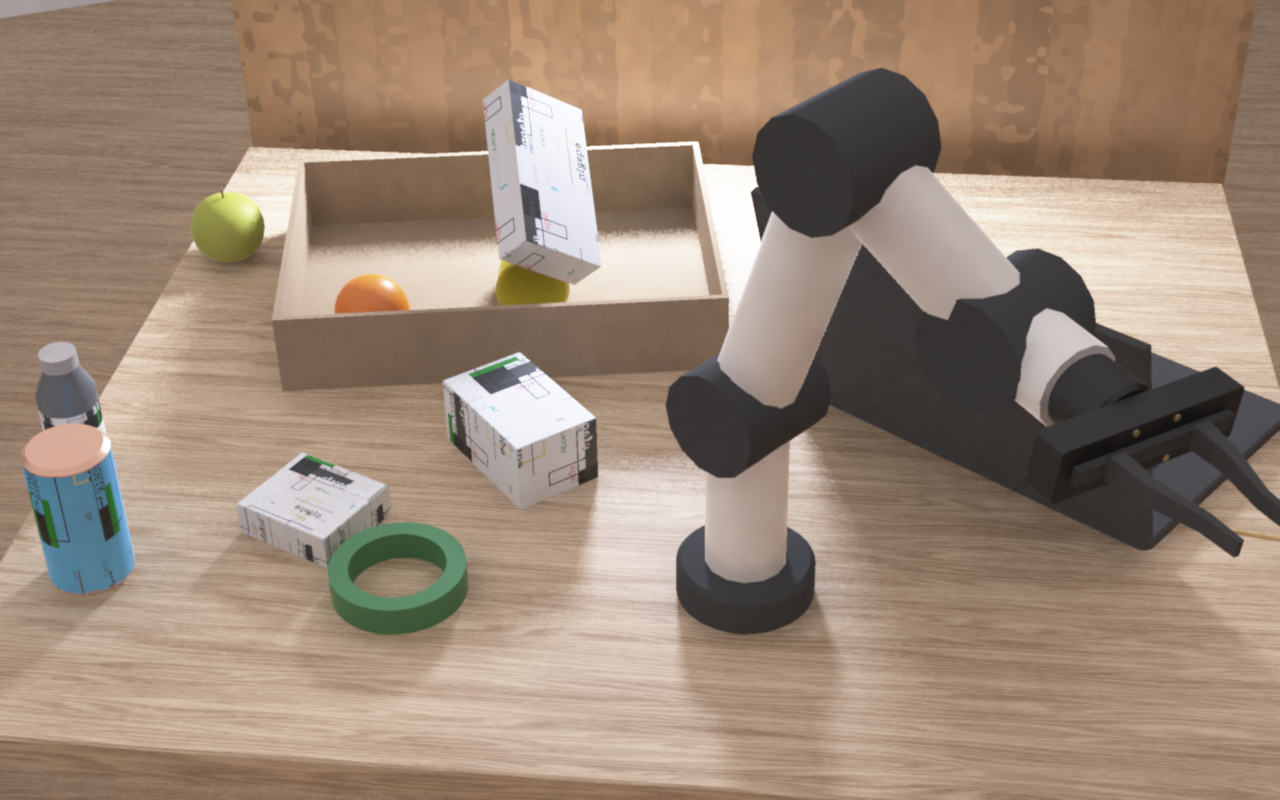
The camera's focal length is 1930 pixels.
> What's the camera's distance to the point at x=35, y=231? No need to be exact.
3.8 m.
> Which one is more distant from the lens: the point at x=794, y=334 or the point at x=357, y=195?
The point at x=357, y=195.
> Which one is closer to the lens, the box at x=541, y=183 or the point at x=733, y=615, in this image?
The point at x=733, y=615.
